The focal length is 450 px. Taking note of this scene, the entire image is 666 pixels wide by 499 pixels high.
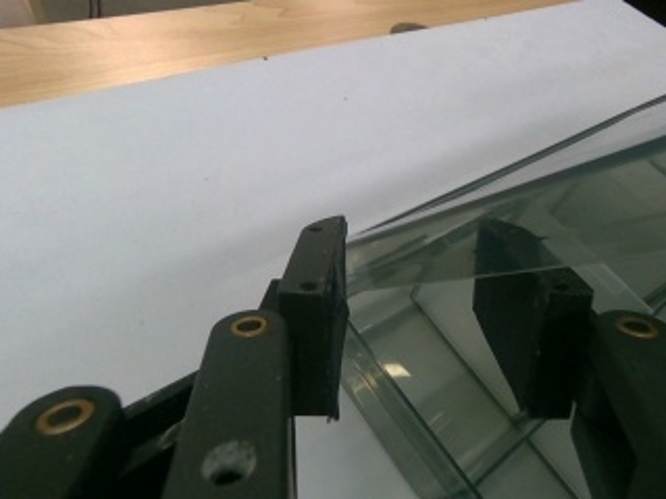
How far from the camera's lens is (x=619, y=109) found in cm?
31.0

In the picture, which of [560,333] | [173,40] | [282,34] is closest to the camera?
[560,333]

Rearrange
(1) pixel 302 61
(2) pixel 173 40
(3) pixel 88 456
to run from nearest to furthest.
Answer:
(3) pixel 88 456 → (1) pixel 302 61 → (2) pixel 173 40

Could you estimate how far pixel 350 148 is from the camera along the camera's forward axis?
23.9 cm

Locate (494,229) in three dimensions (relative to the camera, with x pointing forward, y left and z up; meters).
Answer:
(0.085, -0.031, 0.004)

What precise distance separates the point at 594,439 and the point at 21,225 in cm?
20.2

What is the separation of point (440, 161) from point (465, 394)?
0.425 feet

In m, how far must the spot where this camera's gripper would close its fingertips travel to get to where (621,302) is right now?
0.10

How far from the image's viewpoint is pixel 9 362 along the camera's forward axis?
0.501ft

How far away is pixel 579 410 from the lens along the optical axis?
0.243 ft

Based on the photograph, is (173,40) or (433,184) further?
(173,40)

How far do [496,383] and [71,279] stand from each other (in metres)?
0.16

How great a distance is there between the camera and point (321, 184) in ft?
0.72

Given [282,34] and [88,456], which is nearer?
[88,456]

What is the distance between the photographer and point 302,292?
0.262 ft

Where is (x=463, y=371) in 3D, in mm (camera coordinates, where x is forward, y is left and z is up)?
(173, -51, -47)

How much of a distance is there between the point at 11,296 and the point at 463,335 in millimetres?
167

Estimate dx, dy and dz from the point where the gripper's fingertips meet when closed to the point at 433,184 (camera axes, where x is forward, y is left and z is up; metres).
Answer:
(0.123, -0.035, 0.036)

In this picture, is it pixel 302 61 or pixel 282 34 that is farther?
pixel 282 34

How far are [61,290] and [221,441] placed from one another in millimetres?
144

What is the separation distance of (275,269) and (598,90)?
287 millimetres

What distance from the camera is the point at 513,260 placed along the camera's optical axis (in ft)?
0.27

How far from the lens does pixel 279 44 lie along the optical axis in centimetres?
32.7

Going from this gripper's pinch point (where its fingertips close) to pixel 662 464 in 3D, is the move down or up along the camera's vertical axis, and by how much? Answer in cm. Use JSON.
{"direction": "down", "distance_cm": 2.3}

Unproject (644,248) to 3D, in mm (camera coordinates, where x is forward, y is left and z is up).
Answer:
(62, -46, 0)

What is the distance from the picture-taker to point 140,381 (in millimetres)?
155

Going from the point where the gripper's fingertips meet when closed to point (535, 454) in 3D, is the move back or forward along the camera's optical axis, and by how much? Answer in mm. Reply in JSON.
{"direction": "forward", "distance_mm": 45}
